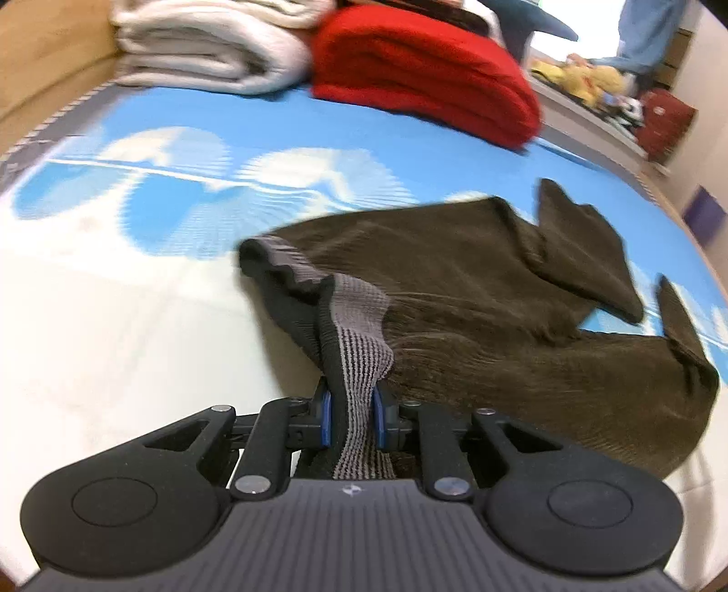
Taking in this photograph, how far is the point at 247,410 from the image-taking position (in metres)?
0.268

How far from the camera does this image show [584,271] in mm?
458

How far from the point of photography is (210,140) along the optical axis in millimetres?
523

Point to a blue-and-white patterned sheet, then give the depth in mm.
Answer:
(137, 273), 327 mm

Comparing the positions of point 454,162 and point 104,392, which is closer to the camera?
point 104,392

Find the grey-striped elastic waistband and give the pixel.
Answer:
(360,337)

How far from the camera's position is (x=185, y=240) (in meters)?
0.369

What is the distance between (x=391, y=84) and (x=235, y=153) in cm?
43.0

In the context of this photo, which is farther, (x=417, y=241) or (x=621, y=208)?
(x=621, y=208)

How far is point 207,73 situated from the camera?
0.643 m

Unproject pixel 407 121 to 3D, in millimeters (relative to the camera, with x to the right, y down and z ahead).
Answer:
(117, -431, 716)

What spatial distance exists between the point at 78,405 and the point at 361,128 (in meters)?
0.667

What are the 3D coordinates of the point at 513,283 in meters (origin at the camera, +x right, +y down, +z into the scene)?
(0.206, -0.030, 0.418)

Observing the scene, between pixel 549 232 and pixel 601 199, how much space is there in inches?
18.56

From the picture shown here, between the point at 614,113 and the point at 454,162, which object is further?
the point at 614,113

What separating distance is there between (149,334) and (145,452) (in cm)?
27.2

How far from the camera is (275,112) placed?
0.631 m

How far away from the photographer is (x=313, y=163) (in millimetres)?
518

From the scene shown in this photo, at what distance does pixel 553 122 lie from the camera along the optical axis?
1.086 metres
